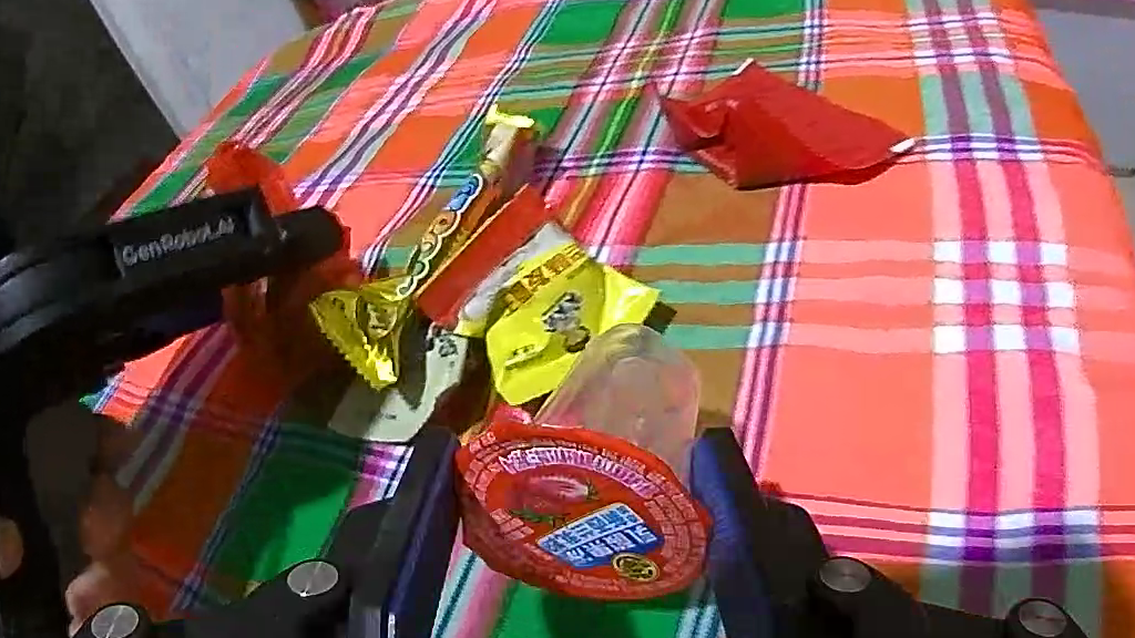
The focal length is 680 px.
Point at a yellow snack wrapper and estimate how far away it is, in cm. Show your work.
Position in the image: (565, 296)
Endpoints: (490, 364), (613, 269)
Apparent span = sqrt((613 - 490)^2 + (364 - 269)^2) = 155 px
Physical span ≈ 4.5 cm
Depth = focal length * physical span / apparent span = 680 * 4.5 / 155 = 19.7 cm
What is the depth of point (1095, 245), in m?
0.158
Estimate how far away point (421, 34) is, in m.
0.447
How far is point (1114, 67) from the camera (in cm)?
64.9
